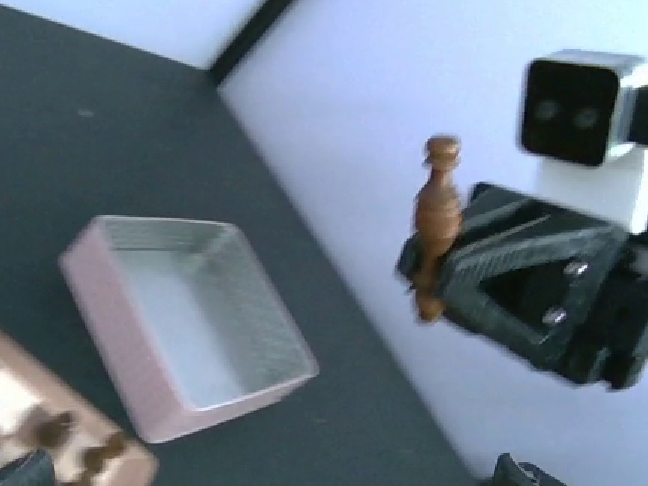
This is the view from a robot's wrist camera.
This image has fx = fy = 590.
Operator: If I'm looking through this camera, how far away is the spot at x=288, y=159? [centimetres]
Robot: It's 90.5 cm away.
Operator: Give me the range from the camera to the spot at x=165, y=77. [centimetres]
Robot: It's roughly 79.1 cm from the lens.
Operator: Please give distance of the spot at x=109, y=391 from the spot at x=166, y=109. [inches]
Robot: Looks like 17.0 in.
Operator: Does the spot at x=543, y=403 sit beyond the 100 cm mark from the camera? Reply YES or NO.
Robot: NO
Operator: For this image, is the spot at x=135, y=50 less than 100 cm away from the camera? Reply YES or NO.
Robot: YES
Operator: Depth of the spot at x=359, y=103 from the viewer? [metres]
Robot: Close to 0.850 m.
